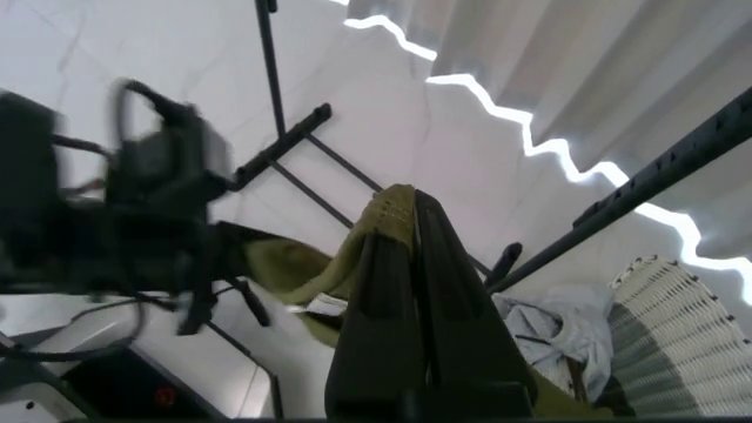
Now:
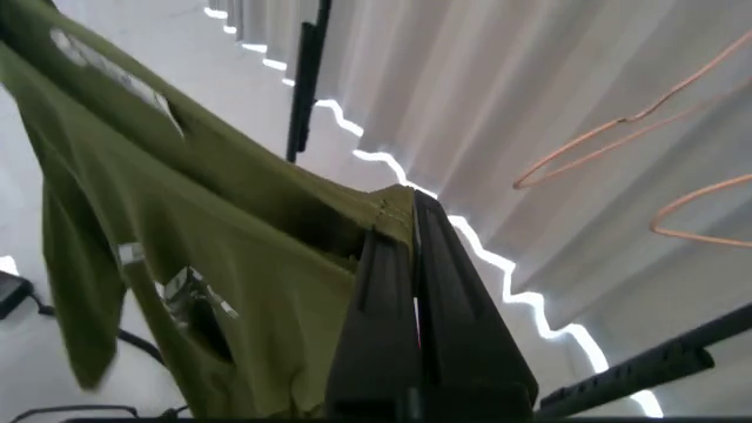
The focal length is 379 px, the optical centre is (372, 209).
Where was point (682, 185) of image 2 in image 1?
out of view
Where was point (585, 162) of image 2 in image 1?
out of view
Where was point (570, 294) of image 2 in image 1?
[594, 133]
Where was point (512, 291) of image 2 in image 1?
[534, 143]
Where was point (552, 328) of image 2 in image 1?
[581, 170]
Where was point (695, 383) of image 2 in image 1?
[735, 194]
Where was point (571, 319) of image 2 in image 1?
[600, 156]
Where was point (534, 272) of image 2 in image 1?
[554, 117]
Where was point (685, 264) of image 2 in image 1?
[729, 63]
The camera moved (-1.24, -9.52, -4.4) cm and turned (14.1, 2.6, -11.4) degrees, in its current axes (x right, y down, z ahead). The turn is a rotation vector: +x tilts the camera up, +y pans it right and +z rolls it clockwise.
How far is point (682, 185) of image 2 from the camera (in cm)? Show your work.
Match in image 1: out of view, so can't triangulate
Estimated depth ≈ 89.9 cm
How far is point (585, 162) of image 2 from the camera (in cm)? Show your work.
Match in image 1: out of view, so can't triangulate
Estimated depth ≈ 104.5 cm
